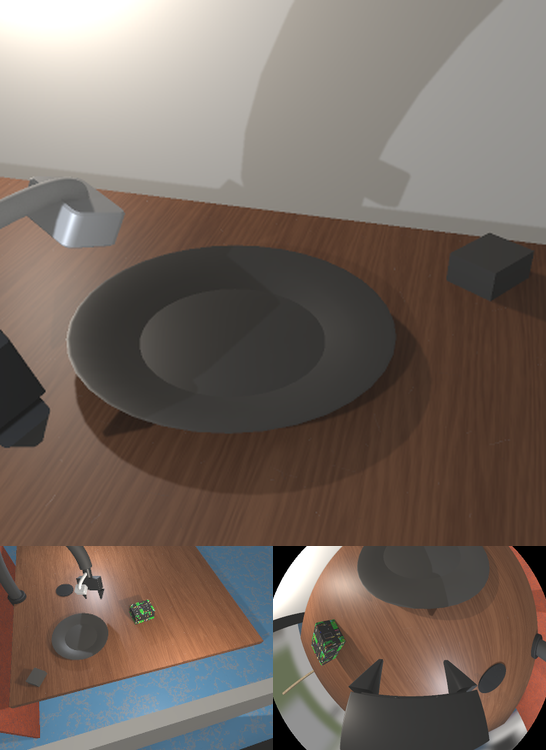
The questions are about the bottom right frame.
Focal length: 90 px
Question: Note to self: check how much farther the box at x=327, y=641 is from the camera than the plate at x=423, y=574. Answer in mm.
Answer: Just about 30 mm.

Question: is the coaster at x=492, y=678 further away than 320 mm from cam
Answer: no

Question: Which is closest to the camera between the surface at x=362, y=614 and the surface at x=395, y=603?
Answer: the surface at x=395, y=603

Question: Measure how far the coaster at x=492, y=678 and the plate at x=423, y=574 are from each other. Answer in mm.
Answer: Approximately 282 mm.

